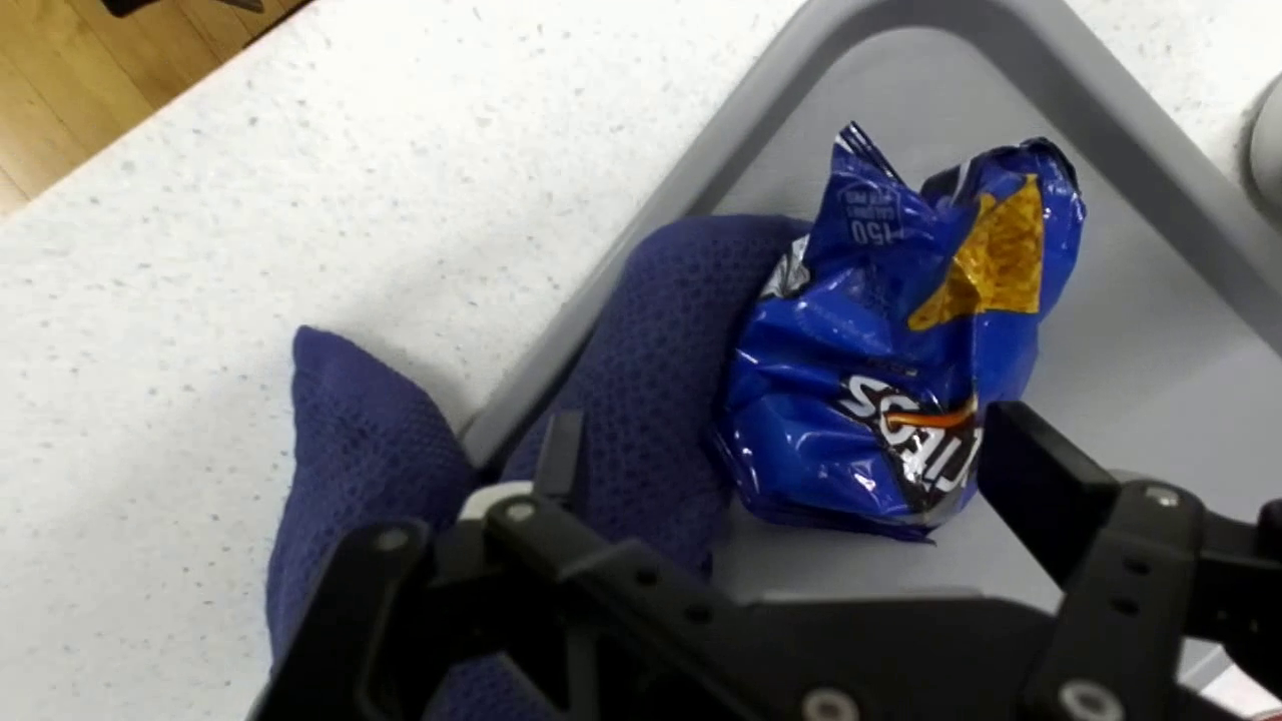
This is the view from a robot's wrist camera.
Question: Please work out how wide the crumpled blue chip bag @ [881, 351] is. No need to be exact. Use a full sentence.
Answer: To grasp the crumpled blue chip bag @ [881, 351], the gripper must open about 8cm.

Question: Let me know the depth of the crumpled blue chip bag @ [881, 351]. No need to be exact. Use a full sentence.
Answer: The crumpled blue chip bag @ [881, 351] lies at roughly 20cm from the camera.

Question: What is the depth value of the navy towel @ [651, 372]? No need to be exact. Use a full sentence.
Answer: The camera is separated from the navy towel @ [651, 372] by 21cm.

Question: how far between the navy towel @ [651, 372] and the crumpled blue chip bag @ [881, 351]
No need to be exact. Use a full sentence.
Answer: The 3D distance between the navy towel @ [651, 372] and the crumpled blue chip bag @ [881, 351] comes to 6cm.

